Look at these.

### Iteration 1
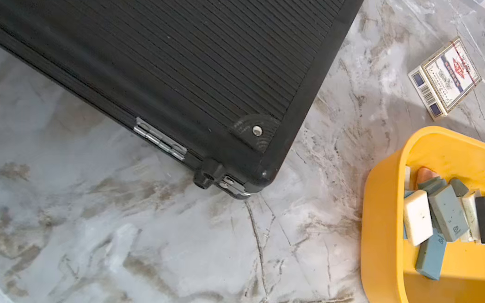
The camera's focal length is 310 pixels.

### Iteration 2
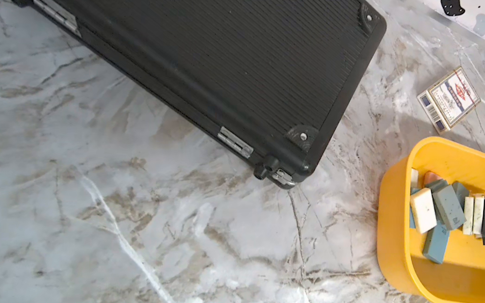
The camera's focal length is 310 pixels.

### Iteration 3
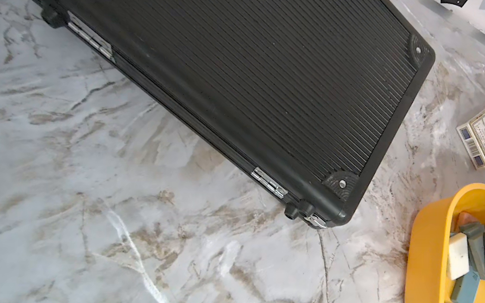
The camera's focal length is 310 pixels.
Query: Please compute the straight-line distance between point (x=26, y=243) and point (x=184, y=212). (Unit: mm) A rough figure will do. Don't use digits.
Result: One hundred six millimetres.
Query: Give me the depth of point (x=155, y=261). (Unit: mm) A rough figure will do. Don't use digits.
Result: Two hundred sixty millimetres.
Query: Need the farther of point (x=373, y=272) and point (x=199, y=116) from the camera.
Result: Point (x=373, y=272).
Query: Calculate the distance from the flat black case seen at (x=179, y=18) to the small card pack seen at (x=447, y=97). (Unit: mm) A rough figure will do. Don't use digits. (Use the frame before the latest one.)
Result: Three hundred forty millimetres.
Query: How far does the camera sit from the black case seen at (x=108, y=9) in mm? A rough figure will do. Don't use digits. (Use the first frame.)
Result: One hundred ninety-seven millimetres.
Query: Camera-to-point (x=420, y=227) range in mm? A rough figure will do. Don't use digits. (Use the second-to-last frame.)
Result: Three hundred twelve millimetres.
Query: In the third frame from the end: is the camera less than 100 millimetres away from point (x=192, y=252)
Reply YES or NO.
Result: NO.
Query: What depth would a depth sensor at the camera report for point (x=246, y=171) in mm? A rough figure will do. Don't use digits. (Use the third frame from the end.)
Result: One hundred ninety-one millimetres.
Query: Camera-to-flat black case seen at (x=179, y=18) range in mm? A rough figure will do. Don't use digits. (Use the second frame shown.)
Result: Two hundred eighty-two millimetres.
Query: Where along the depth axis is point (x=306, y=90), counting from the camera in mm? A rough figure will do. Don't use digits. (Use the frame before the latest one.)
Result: Two hundred eighty-seven millimetres.
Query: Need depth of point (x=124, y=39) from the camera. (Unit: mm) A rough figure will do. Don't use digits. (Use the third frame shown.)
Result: Two hundred forty-five millimetres.
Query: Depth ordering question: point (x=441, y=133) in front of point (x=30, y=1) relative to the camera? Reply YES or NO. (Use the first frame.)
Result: NO.
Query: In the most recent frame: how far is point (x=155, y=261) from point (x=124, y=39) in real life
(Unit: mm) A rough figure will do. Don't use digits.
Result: One hundred fifty-two millimetres.
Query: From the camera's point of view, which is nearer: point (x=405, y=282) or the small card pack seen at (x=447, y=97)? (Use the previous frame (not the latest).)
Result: Point (x=405, y=282).
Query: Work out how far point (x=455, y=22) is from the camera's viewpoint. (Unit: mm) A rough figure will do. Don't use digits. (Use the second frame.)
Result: Four hundred ninety-one millimetres.
